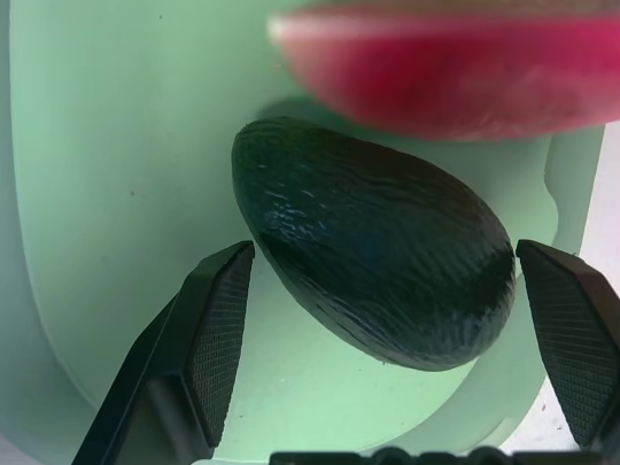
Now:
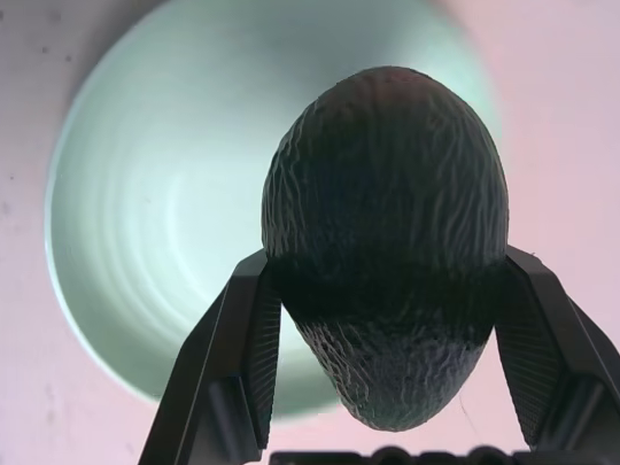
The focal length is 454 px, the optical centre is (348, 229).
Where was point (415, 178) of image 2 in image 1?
moved
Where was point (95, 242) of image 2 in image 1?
out of view
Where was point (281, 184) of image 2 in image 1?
on the gripper
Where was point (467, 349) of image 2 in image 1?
on the gripper
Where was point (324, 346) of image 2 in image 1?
on the gripper
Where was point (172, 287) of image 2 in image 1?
out of view
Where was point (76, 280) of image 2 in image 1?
out of view
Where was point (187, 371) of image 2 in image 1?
on the gripper
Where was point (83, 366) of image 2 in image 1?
out of view
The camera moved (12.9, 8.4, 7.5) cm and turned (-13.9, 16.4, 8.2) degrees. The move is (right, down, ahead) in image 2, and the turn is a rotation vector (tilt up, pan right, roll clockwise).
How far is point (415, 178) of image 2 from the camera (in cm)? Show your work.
In image 1: it moved, so can't triangulate
Estimated depth ≈ 8.9 cm
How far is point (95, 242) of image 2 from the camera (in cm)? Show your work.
In image 1: out of view, so can't triangulate
Estimated depth ≈ 16.3 cm
